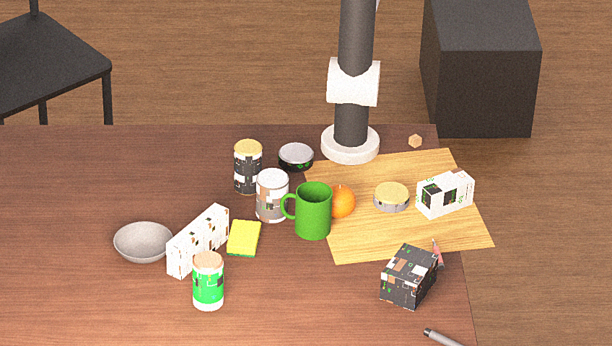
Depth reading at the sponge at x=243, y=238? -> That's 3.63 metres.
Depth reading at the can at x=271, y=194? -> That's 3.67 metres.
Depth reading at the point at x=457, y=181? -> That's 3.75 metres.
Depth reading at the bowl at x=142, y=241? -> That's 3.65 metres.
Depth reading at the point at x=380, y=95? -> That's 5.61 metres.
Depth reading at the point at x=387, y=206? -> That's 3.75 metres.
